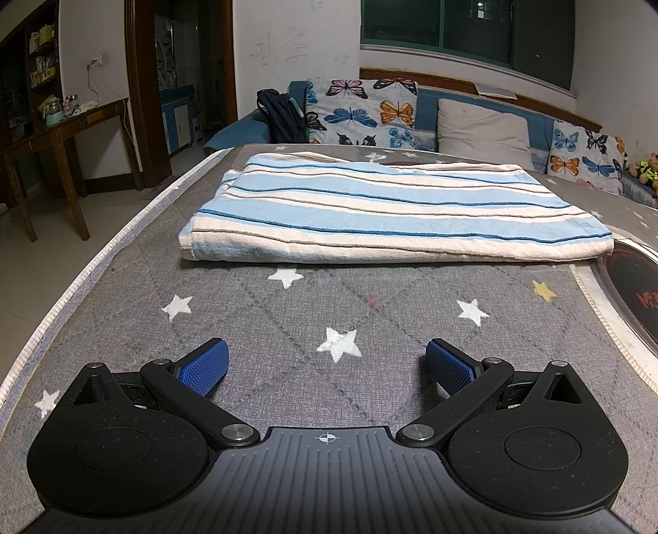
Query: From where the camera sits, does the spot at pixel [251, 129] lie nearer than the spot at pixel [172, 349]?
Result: No
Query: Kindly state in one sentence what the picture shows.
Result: The picture shows a black gripper facing a folded blue and white striped cloth on a grey star-patterned surface, with a blue sofa in the background.
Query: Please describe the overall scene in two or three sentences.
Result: The photo shows a domestic room viewed from above a gripper with two black jaws bearing blue pads. In front of the gripper is a surface with a grey, star-patterned cover, on which a folded striped cloth lies. Behind it are a blue sofa with several cushions, a window, a wooden table and an open doorway.
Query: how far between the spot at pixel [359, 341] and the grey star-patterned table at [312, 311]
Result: 3.5 cm
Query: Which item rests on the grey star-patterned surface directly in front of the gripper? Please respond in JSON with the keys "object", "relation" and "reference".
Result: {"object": "folded striped cloth", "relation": "on", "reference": "grey star-patterned surface"}
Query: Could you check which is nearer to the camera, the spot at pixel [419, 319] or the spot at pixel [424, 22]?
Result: The spot at pixel [419, 319]
